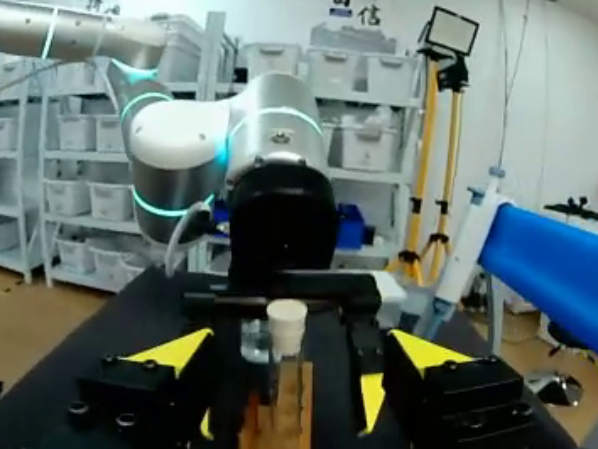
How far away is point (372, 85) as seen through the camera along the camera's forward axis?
1783mm

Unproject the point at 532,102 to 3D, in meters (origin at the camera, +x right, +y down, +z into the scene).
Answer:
(1.833, -0.936, 2.234)

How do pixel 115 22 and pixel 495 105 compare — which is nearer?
pixel 115 22

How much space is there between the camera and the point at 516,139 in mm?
2297

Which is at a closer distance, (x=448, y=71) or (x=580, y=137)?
(x=448, y=71)

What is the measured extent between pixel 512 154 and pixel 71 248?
127.50 inches

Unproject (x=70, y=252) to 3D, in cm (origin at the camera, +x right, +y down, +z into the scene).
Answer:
(-156.0, 20.8, 207.3)

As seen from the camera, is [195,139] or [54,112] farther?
[54,112]

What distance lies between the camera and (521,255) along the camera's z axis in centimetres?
26.3

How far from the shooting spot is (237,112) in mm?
354

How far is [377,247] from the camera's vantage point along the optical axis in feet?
6.408

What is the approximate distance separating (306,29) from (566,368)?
2760 millimetres

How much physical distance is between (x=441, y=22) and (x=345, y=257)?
5.181 feet

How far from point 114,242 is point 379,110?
190.7 cm

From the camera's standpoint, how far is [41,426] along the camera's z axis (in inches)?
10.63

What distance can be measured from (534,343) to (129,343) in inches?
92.30

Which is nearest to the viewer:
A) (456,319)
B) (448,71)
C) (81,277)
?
(456,319)

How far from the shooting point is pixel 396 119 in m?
2.179

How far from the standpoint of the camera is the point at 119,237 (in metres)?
2.304

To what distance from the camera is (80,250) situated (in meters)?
2.042

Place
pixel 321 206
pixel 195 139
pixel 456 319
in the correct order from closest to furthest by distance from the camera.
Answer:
pixel 321 206 → pixel 195 139 → pixel 456 319

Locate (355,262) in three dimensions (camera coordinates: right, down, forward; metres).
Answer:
(0.381, 0.257, 2.386)

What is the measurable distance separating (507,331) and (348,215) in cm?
136.1
